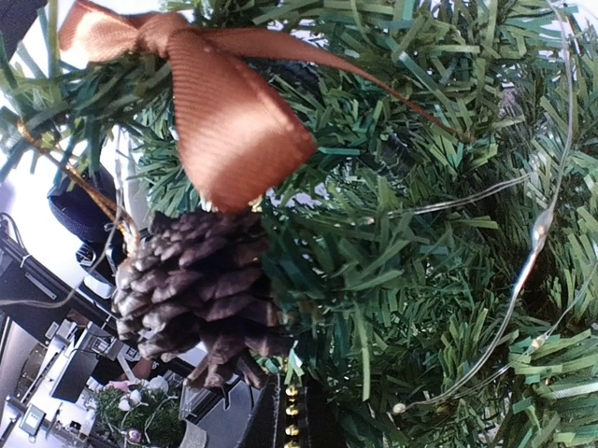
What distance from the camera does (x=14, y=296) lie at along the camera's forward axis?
2.062ft

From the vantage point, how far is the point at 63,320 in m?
0.723

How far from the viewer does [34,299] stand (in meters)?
0.672

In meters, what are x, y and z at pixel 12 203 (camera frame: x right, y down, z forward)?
(-0.649, -0.051, 0.551)

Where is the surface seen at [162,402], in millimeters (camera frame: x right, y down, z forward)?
(-294, 408, 615)

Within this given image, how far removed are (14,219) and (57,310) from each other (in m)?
0.298

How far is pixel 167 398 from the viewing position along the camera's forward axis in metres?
0.636

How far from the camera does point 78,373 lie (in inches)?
30.09

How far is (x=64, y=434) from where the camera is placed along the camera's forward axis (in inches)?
81.97

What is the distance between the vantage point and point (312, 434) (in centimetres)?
6.1

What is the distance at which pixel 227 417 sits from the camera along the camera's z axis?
2.188 ft

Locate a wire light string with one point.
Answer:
(523, 271)

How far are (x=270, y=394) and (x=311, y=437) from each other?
0.020 meters
